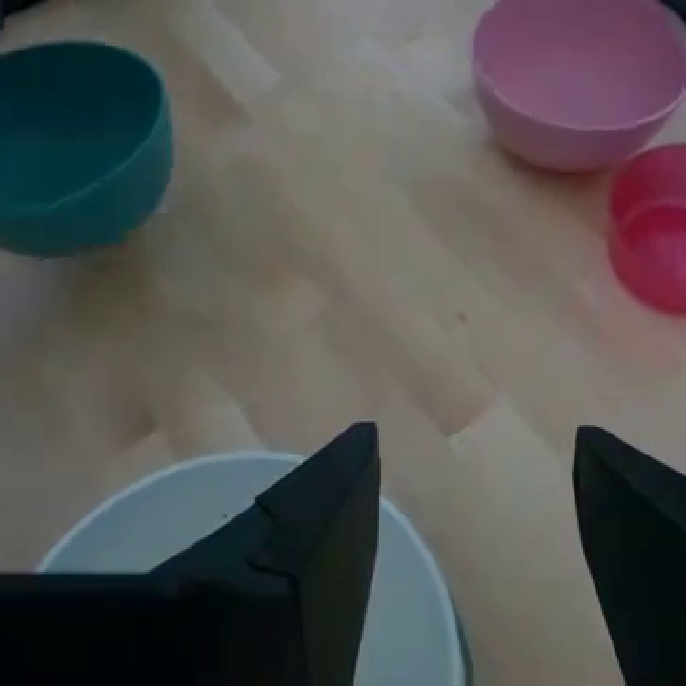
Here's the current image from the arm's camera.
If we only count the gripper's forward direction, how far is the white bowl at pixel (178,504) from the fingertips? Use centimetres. Roughly 12.7 cm
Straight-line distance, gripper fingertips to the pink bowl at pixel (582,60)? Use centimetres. Roughly 44.0 cm
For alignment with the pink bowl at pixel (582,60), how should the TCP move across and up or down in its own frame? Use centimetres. 11.4 cm to the right and 9.4 cm up
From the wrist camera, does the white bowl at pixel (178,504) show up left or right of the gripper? Left
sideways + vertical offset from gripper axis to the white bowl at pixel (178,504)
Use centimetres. 11.1 cm to the left and 9.9 cm down
